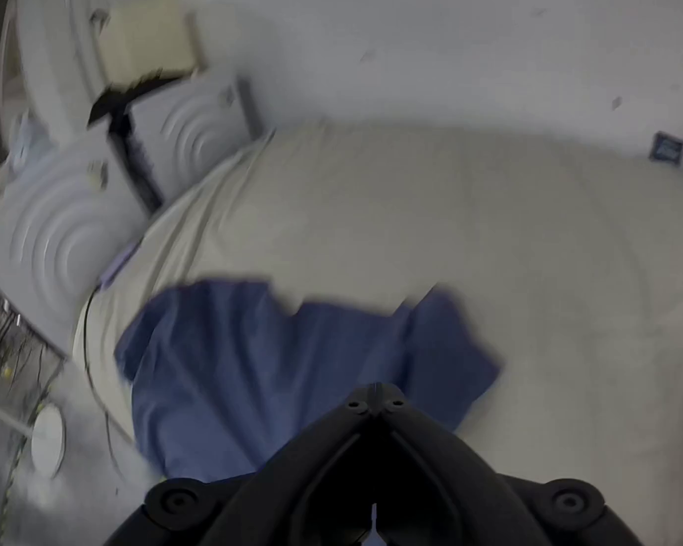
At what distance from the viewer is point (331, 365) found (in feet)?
0.999

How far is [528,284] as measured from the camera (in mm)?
320

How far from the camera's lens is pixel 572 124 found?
2.272 feet

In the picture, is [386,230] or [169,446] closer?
[169,446]

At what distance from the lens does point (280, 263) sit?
17.37 inches

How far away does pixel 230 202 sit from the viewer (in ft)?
1.992

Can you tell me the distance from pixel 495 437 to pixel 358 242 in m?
0.329

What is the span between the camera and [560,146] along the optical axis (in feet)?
1.889

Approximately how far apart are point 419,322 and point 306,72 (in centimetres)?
121.0

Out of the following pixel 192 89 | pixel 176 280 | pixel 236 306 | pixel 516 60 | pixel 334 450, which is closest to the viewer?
pixel 334 450

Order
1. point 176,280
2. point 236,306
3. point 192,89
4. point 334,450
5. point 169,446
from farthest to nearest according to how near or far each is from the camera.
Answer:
point 192,89 > point 176,280 > point 236,306 > point 169,446 > point 334,450

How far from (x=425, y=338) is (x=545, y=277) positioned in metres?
0.199

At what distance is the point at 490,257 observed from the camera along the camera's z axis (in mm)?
363

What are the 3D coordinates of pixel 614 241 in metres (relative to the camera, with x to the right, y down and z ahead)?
(0.460, -0.050, 0.323)

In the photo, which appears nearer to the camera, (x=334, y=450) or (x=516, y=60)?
(x=334, y=450)

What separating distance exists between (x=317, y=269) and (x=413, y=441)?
0.354 meters

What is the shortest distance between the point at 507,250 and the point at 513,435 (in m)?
0.263

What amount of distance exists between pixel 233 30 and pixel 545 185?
4.837ft

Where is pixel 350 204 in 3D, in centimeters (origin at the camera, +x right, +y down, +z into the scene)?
(1.6, -12.6, 51.1)

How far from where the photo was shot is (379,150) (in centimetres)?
66.1

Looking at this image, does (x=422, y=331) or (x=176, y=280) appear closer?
(x=422, y=331)

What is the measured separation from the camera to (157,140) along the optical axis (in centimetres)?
74.1

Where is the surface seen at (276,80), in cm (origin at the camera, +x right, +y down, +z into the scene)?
(-32.9, -90.1, 111.4)
